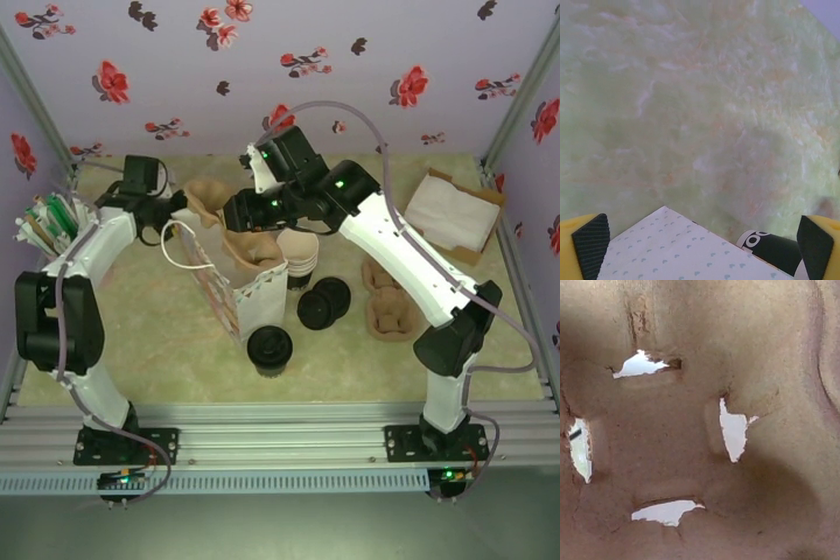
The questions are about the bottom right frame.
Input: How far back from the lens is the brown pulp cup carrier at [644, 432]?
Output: 114 mm
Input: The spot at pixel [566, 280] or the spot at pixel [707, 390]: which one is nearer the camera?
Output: the spot at pixel [566, 280]
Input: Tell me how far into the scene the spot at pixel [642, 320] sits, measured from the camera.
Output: 106 mm
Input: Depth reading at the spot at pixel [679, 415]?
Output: 117 mm
